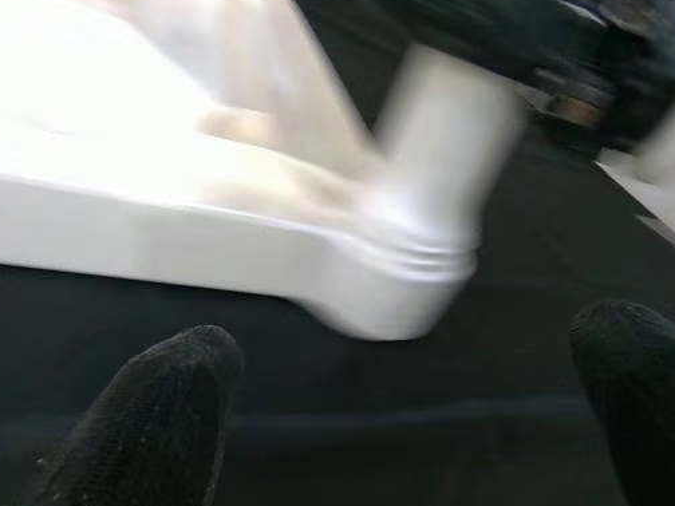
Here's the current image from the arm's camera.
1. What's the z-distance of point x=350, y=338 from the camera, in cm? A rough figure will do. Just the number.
25
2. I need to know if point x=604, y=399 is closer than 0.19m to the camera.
Yes
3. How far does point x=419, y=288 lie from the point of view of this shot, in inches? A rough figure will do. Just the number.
9
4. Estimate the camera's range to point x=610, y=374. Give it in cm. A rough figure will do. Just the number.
8
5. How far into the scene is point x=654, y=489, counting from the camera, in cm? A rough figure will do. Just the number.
7
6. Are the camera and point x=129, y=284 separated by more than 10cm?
Yes
